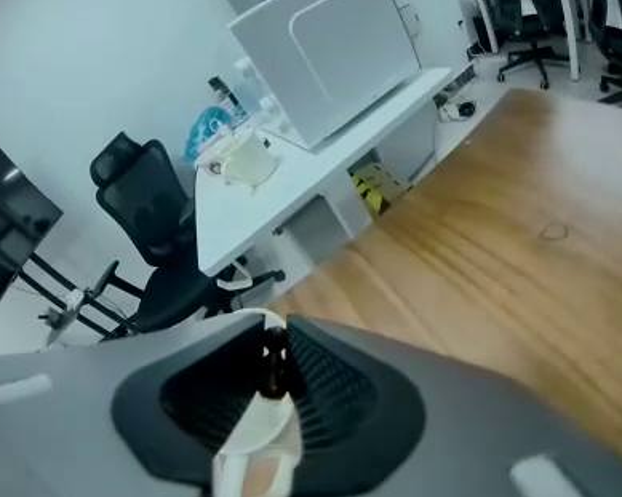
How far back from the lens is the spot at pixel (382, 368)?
Close to 0.070 m.
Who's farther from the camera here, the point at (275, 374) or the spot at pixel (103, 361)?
The point at (275, 374) is the farther one.
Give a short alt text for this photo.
Tilted gripper-camera view of an office
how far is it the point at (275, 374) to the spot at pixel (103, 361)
0.073 m or so.
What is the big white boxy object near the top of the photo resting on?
A white table
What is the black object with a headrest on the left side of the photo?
It is an office chair.
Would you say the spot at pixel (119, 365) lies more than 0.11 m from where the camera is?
no
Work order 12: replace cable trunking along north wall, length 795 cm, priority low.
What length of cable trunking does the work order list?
The work order lists a length of 795 cm.
